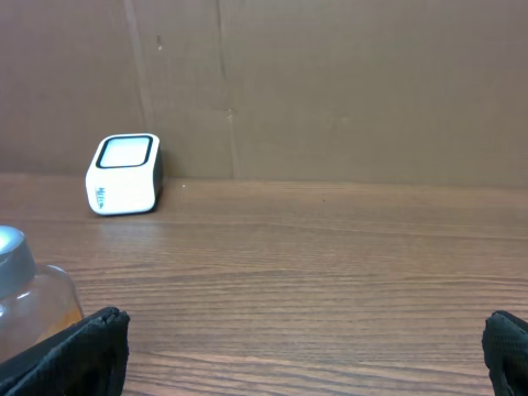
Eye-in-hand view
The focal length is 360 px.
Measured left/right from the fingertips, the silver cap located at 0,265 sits 0.147 m to the left.
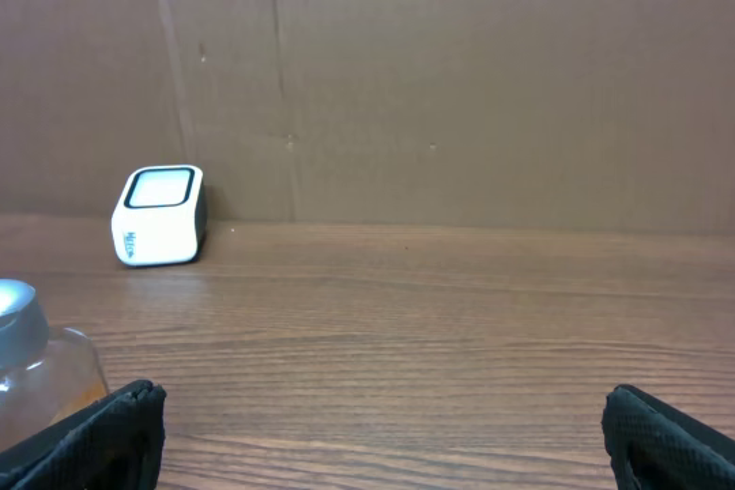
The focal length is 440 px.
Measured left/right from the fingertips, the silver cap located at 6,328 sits 0.146 m to the left.
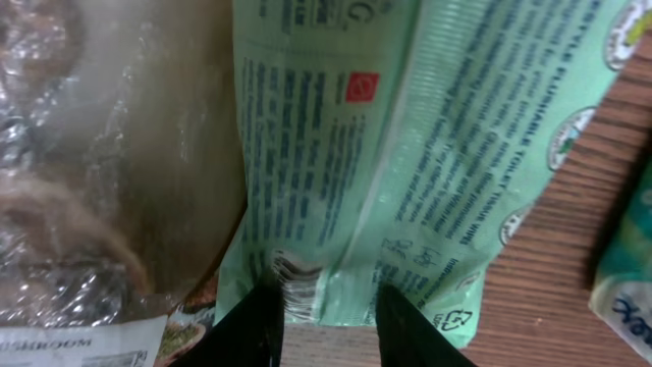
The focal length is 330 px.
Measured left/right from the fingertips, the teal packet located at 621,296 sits 0.086 m to the right.
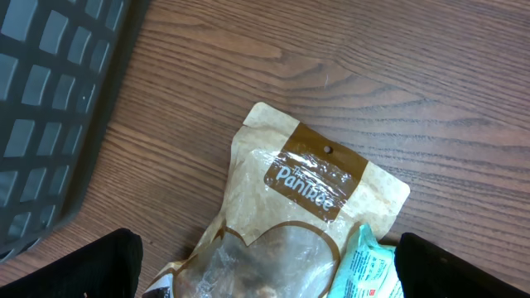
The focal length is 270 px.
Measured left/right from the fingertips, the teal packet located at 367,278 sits 0.079 m to the right.
